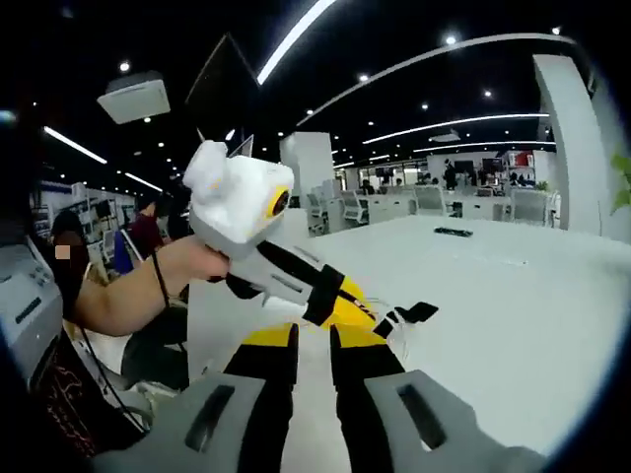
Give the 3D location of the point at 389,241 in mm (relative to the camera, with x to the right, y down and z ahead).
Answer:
(249, 21, 651)

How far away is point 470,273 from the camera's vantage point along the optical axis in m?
0.339

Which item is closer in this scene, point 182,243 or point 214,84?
point 182,243

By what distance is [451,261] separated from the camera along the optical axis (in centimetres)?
41.5

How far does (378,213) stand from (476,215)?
1493mm

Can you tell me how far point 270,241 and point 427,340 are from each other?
0.213 m

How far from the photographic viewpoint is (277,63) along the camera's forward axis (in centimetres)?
178.9

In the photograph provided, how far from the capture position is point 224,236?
0.448ft

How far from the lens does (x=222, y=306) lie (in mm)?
331

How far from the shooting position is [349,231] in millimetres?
873

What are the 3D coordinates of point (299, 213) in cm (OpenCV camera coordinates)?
(-15.7, -24.4, 229.0)

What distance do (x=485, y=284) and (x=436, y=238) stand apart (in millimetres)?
357

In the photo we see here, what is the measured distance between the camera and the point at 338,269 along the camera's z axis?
0.469 m

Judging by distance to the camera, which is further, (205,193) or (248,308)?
(248,308)

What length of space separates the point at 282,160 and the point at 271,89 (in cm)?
221.8

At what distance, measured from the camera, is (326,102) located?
3.440m

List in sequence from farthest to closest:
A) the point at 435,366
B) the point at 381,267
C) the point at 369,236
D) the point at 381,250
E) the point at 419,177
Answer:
the point at 419,177, the point at 369,236, the point at 381,250, the point at 381,267, the point at 435,366

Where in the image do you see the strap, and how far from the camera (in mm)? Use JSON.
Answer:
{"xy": [410, 315], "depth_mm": 252}
